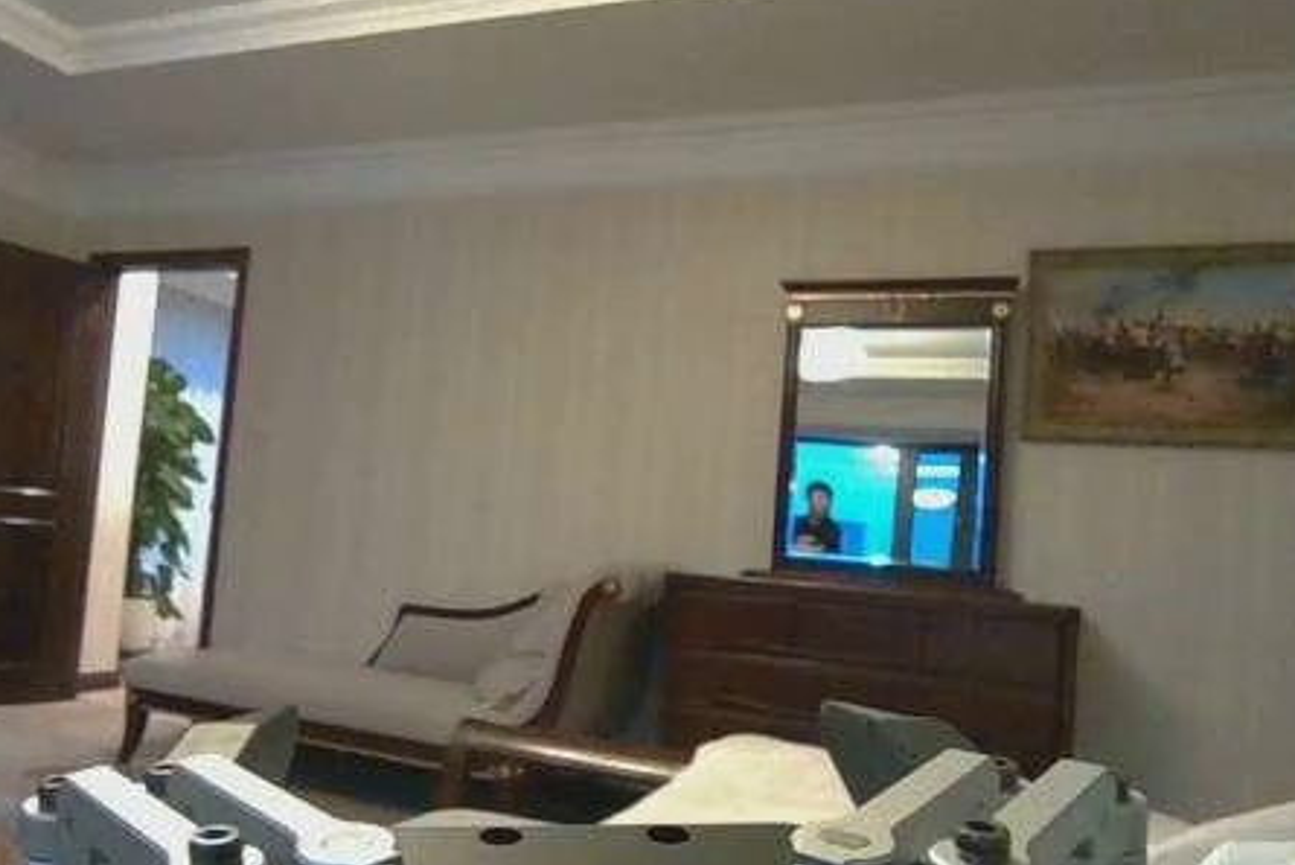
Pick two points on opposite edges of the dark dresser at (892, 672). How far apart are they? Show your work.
Physical size ≈ 110.3 cm
Endpoints: (666, 656), (1072, 686)
Apparent size = √((1072 − 666)² + (686 − 656)²) = 407 px
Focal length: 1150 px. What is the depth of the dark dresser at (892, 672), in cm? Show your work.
Distance from the camera = focal length × physical size ÷ apparent size = 1150 × 110.3 ÷ 407 = 311.7 cm
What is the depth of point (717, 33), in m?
3.36
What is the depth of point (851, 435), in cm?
372.4
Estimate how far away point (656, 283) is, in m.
4.08
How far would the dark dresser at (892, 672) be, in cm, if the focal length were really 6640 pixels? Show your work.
Distance from the camera = focal length × physical size ÷ apparent size = 6640 × 110.3 ÷ 407 = 1799.5 cm
